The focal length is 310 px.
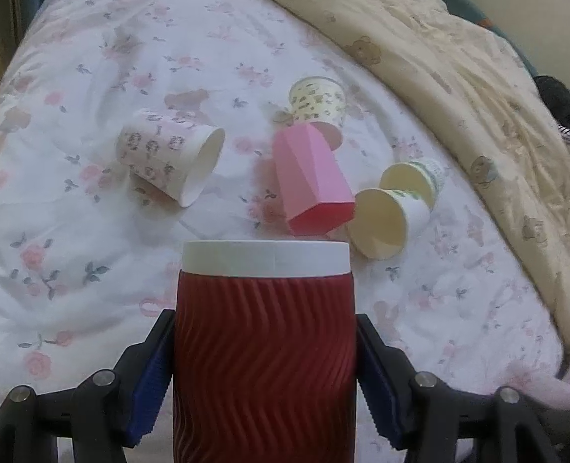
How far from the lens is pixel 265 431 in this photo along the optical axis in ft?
0.24

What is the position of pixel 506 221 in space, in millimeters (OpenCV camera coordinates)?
(388, -19, 439)

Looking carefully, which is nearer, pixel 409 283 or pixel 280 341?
pixel 280 341

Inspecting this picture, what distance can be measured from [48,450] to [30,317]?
0.17 metres

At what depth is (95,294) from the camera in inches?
7.57

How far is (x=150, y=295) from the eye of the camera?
0.698 feet

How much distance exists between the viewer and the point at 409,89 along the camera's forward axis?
46.1cm

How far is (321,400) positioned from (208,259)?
53mm

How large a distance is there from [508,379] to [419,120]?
43.4cm

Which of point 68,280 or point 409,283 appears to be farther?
point 409,283

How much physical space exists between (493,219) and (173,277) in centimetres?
51.2

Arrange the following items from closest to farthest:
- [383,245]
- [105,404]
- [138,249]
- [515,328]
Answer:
1. [105,404]
2. [138,249]
3. [383,245]
4. [515,328]

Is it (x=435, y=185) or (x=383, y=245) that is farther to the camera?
(x=435, y=185)

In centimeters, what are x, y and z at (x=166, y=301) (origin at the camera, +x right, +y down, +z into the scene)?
(-8.9, 5.3, 21.7)

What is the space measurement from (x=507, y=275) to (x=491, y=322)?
110 millimetres

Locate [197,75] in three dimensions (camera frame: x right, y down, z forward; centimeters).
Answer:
(-10.3, -19.0, 33.1)

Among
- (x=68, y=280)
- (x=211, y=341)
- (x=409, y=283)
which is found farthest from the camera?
(x=409, y=283)

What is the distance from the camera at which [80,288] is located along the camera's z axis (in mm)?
188

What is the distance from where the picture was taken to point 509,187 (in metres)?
0.44

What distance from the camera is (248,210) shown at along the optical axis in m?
0.28

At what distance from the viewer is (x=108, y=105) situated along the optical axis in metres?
0.26

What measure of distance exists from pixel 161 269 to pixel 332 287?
0.18 metres

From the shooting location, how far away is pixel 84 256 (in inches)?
7.82
